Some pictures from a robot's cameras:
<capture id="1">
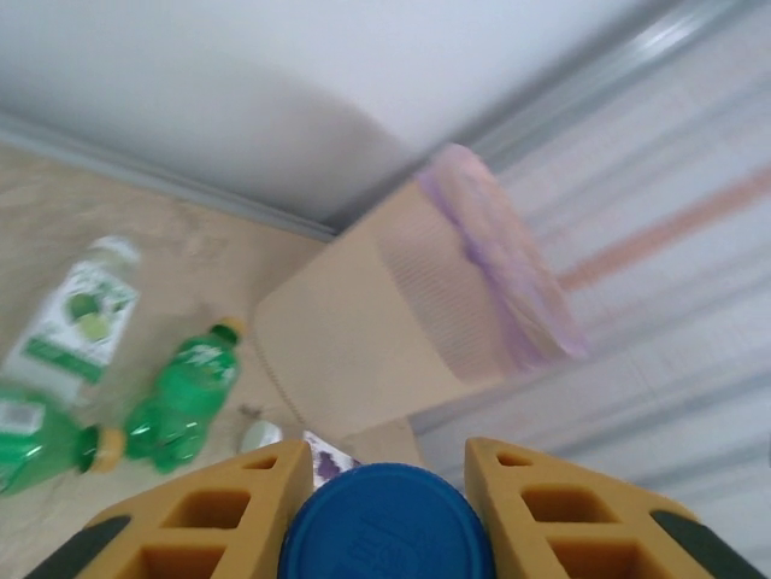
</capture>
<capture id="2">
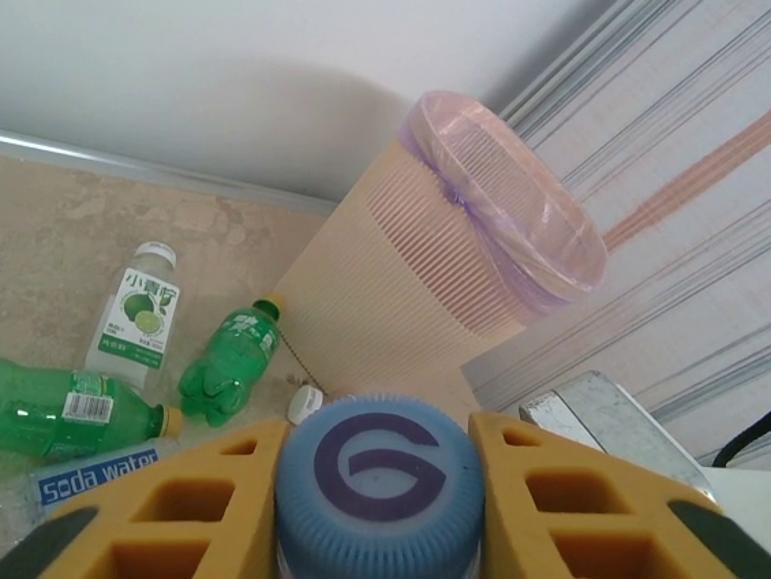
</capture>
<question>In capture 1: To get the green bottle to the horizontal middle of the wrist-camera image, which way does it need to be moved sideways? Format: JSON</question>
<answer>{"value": "right"}</answer>
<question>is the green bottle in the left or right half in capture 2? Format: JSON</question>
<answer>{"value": "left"}</answer>
